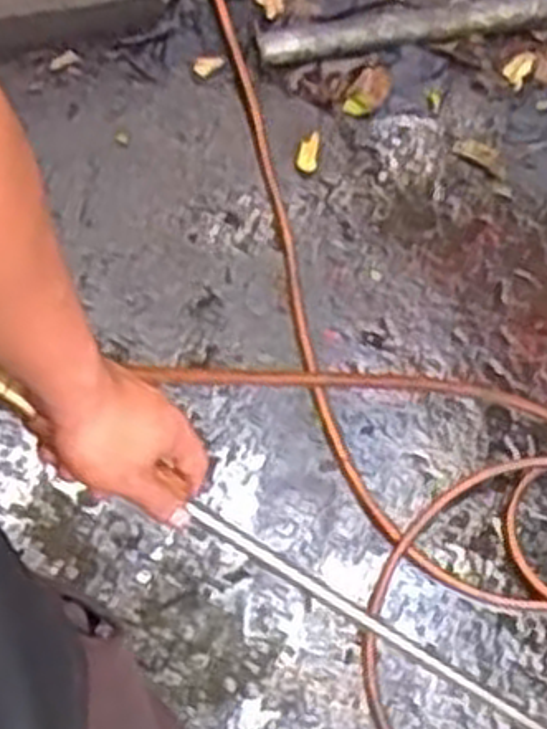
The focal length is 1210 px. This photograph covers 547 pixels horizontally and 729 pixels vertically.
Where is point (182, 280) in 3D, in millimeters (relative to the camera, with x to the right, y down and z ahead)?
(-116, -105, 1546)

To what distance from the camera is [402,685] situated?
1347 millimetres

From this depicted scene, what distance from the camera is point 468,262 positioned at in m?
1.576

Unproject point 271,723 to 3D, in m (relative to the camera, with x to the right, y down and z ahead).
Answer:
(-0.002, 0.399, 1.318)

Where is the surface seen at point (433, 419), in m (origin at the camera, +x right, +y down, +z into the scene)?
(0.195, 0.068, 1.475)

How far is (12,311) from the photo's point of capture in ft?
1.741

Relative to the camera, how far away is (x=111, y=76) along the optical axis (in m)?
1.656

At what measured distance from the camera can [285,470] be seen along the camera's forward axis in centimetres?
144.0

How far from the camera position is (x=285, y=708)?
132.7 centimetres

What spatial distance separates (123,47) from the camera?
165.4cm

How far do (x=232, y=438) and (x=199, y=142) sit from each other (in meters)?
0.430

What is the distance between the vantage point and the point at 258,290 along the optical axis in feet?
5.074

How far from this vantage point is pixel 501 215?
160.8cm

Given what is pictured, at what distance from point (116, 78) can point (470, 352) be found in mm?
603
